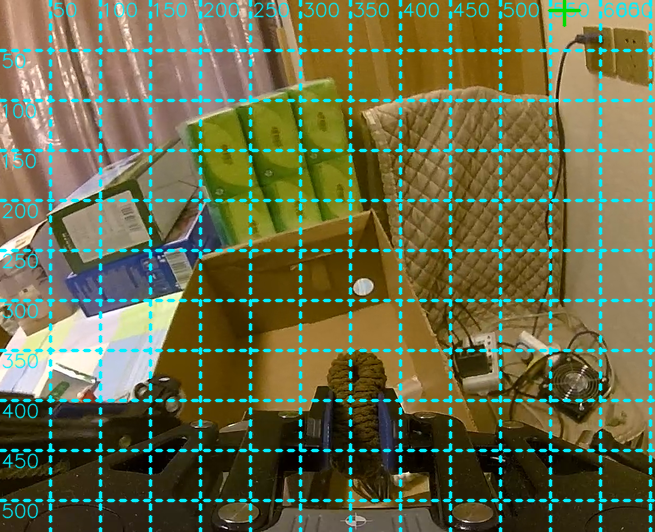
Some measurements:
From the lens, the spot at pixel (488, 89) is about 68.9 cm away.
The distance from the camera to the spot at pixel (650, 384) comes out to 55.0 cm.
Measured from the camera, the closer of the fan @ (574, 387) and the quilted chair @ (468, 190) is the fan.
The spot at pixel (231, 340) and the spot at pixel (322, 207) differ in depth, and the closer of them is the spot at pixel (231, 340).
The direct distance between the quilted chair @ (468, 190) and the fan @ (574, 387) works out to 44.0 cm.
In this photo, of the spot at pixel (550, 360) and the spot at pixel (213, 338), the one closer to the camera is the spot at pixel (213, 338).
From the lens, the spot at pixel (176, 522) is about 5.0 cm away.
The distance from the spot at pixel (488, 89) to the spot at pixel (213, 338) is 66.7 cm.
